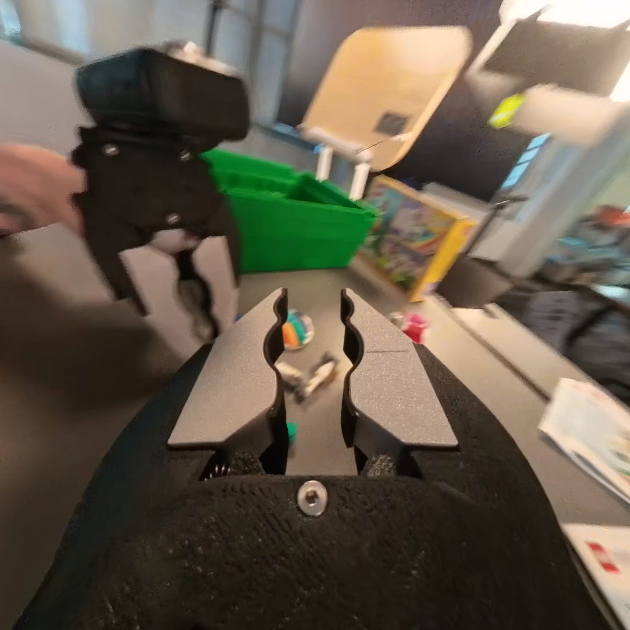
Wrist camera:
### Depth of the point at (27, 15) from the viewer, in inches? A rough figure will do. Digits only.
69

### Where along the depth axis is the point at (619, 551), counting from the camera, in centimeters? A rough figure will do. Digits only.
19

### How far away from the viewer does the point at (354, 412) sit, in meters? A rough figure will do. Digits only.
0.07

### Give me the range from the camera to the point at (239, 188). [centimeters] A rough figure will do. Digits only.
46

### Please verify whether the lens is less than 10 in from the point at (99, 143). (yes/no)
Yes.

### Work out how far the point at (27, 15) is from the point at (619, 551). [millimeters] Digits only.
3418

